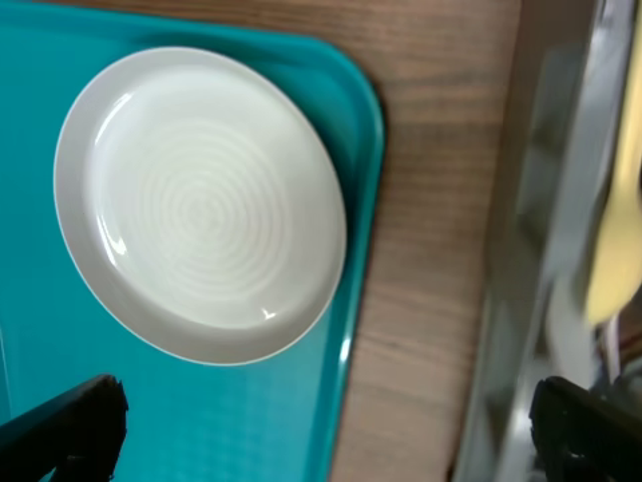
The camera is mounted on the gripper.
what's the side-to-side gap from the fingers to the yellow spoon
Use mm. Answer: 108 to the right
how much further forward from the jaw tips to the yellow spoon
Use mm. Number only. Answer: 71
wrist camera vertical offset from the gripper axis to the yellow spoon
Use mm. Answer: 5 up
